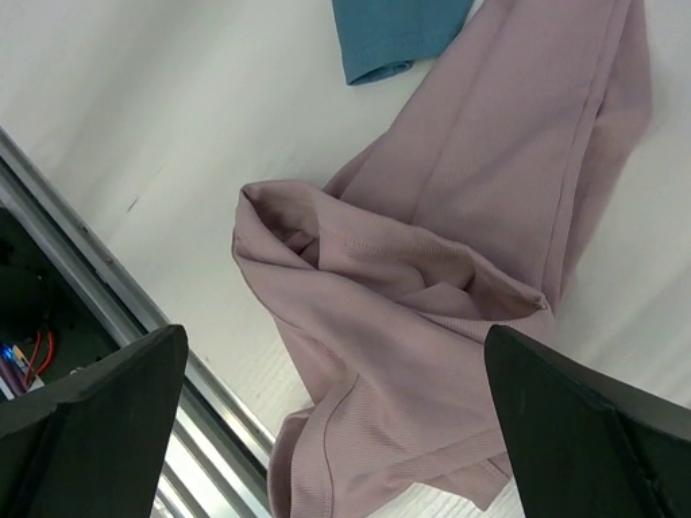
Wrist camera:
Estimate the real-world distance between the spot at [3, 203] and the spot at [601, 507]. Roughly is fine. Roughly 21 in.
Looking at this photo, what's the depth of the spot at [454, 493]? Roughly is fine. Roughly 12 in.
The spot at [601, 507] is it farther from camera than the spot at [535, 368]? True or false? False.
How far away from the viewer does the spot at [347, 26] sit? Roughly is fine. Roughly 14 in.
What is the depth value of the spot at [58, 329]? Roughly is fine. Roughly 17 in.
